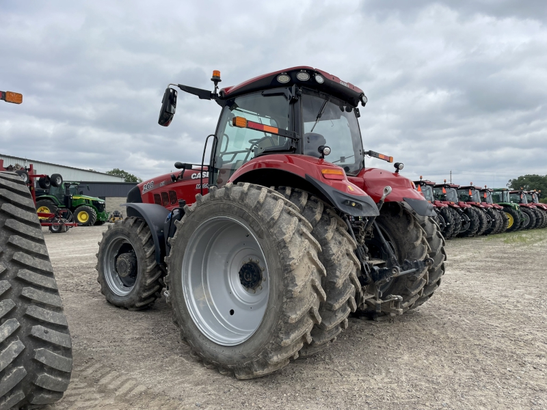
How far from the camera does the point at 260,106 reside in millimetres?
3715

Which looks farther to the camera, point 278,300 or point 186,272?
point 186,272

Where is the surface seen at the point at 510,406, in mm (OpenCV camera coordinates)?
(1393, 1188, 2312)

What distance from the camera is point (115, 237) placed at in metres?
4.54

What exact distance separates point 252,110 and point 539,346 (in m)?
3.27

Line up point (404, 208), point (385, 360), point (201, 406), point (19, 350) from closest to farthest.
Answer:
point (19, 350) < point (201, 406) < point (385, 360) < point (404, 208)

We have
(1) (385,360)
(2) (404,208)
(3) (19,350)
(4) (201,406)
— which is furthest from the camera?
(2) (404,208)

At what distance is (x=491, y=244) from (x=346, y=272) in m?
11.6

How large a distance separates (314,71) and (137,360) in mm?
2720

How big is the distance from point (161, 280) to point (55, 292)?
84.7 inches

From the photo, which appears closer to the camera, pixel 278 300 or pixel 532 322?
pixel 278 300

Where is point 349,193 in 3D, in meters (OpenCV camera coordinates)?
(0.53, -0.08, 2.75)

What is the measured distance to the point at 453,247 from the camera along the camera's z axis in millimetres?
11516

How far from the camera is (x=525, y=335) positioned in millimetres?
3602

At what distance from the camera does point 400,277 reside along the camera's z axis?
3.79 m

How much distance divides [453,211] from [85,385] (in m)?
13.1

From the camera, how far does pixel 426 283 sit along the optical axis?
382cm

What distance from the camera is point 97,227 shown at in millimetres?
19734

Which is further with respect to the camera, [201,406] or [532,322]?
[532,322]

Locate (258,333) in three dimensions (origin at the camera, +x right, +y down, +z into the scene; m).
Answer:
(-0.10, 0.84, 2.57)

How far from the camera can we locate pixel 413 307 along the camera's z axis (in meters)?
4.04

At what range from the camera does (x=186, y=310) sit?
10.0 ft

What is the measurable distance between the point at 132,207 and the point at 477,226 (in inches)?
531
